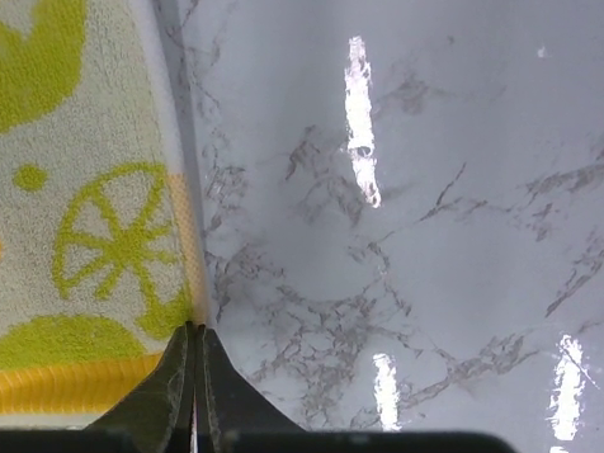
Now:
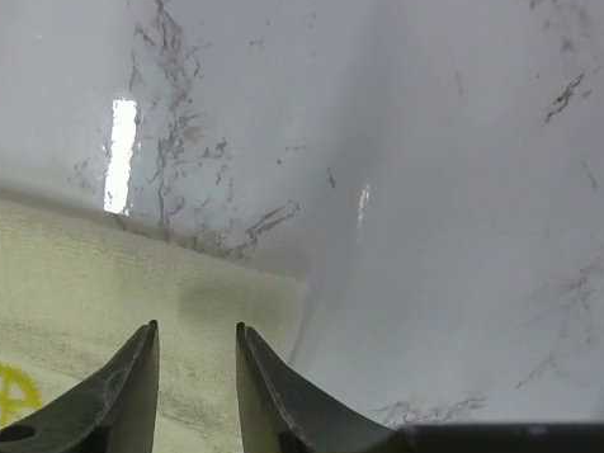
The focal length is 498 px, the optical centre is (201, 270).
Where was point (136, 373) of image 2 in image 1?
on the gripper
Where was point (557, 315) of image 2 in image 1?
out of view
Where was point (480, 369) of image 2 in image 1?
out of view
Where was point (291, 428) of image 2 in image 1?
on the gripper
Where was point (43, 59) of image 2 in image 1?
out of view
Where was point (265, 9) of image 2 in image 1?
out of view
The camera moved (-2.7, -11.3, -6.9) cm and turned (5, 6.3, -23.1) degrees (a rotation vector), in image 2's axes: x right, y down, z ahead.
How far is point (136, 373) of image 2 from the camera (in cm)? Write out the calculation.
Same point in image 1: it moves with the camera, so can't triangulate
Depth ~ 10.8 cm
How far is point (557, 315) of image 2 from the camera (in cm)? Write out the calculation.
Same point in image 1: out of view, so can't triangulate
Depth ~ 15.2 cm
